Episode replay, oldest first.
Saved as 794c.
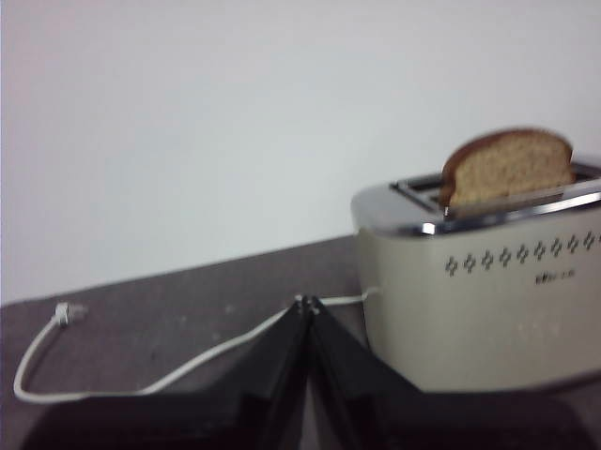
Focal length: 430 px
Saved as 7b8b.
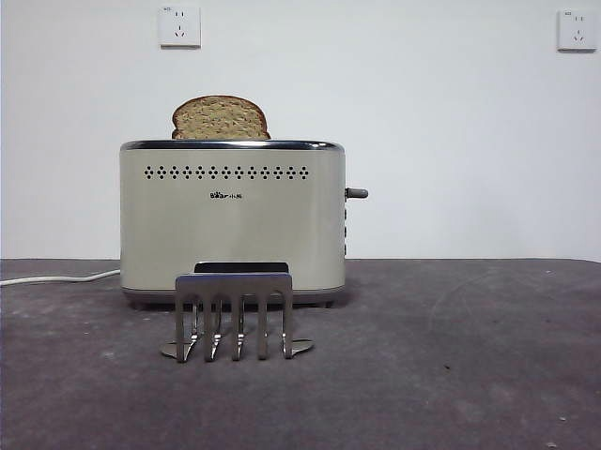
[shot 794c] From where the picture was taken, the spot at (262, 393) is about 77 mm away.
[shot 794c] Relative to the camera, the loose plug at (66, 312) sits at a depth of 622 mm.
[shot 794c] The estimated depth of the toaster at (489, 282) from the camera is 318 mm.
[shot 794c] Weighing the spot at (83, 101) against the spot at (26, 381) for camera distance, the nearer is the spot at (26, 381).
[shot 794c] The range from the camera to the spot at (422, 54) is 734 mm.
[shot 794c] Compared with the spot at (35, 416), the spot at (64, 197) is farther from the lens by 254 mm.
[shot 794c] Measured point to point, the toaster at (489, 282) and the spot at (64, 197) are 658 mm apart.
